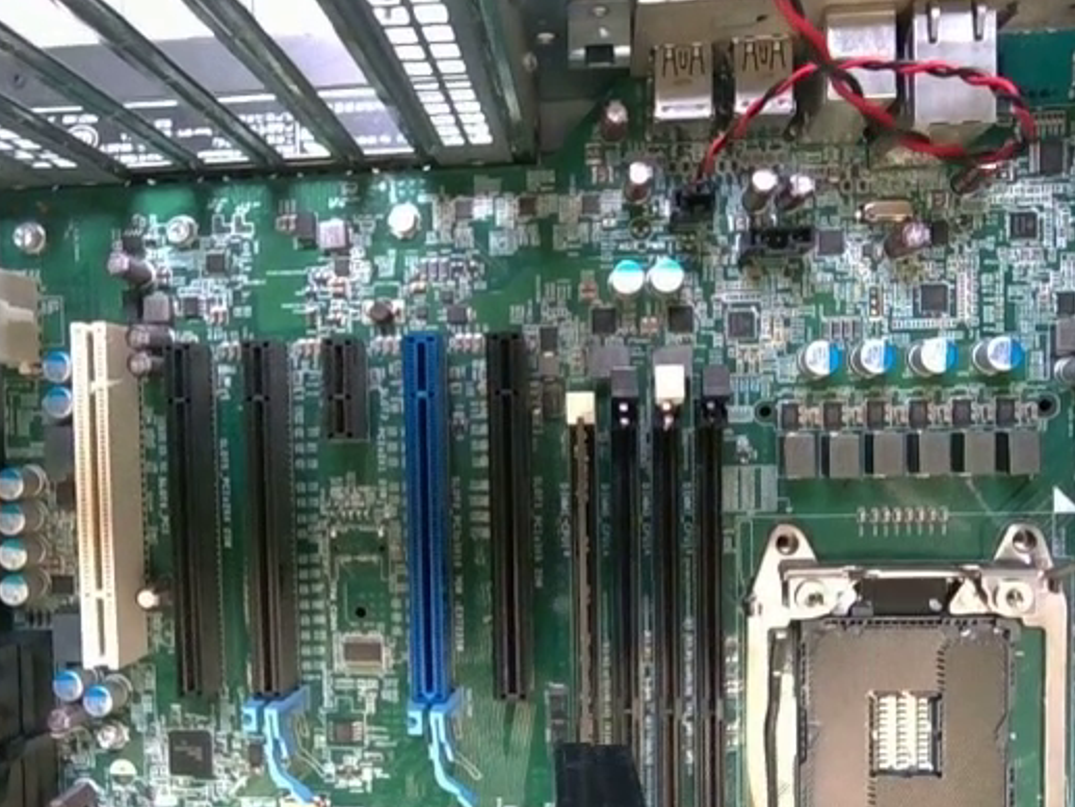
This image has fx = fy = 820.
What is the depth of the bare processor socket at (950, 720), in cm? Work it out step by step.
Physical size ≈ 7.7 cm
Endpoints: (747, 720), (1067, 720)
Size in the image = 1067 − 747 = 320 px
Depth = focal length × physical size / size in the image = 820 × 7.7 / 320 = 19.7 cm
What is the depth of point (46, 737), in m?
0.209
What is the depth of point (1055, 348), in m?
0.194
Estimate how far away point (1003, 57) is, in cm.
18.4
